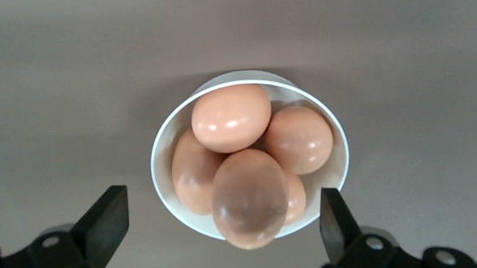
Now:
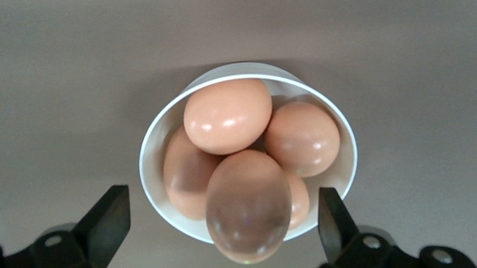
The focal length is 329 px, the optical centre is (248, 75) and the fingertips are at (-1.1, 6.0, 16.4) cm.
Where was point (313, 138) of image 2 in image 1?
[308, 138]
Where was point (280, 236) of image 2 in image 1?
[278, 225]
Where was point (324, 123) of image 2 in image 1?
[319, 125]
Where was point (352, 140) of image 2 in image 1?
[344, 141]
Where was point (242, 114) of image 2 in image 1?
[244, 116]
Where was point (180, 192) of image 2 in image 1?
[187, 189]
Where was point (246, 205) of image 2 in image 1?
[247, 197]
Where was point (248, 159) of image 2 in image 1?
[249, 157]
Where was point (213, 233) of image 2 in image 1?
[219, 223]
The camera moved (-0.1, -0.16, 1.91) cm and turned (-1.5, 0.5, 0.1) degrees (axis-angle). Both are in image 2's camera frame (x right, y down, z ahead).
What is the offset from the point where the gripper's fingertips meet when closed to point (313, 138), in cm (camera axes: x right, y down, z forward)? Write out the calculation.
Match in image 1: (308, 138)
Lens distortion: small
Corrected for the turn = (308, 138) rotated by (1.5, -0.5, -0.1) degrees = (305, 129)
Parallax in y = 129 − 138 = -9 px, too small to triangulate
Estimated depth ≈ 17.4 cm
Right of the camera = (x − centre x) × depth ÷ focal length = (313 − 248) × 17.4 ÷ 329 = 3.4 cm
Down from the camera = (y − centre y) × depth ÷ focal length = (138 − 75) × 17.4 ÷ 329 = 3.3 cm
From the fingertips = (right, down, depth) − fingertips = (3.4, 3.3, 17.4) − (-1.1, 6.0, 16.4) = (4.5, -2.7, 1.0) cm
Between the fingers? no
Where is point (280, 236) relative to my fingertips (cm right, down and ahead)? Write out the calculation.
Match in image 1: (278, 225)
Lens distortion: small
Corrected for the turn = (278, 225) rotated by (1.5, -0.5, -0.1) degrees = (275, 215)
Parallax in y = 215 − 236 = -21 px
Pixels from centre = 215 − 75 = 140 px
Depth = (focal length × move down − pixels from centre × move ahead) ÷ parallax = (329 × (-0.16) − 140 × 1.91) ÷ (-21) = (-52.64 − 267.4) ÷ (-21) = -320.04 ÷ (-21) = 15.2 cm
Right of the camera = (x − centre x) × depth ÷ focal length = (280 − 248) × 15.2 ÷ 329 = 1.5 cm
Down from the camera = (y − centre y) × depth ÷ focal length = (236 − 75) × 15.2 ÷ 329 = 7.4 cm
From the fingertips = (right, down, depth) − fingertips = (1.5, 7.4, 15.2) − (-1.1, 6.0, 16.4) = (2.6, 1.4, -1.2) cm
Between the fingers? maybe
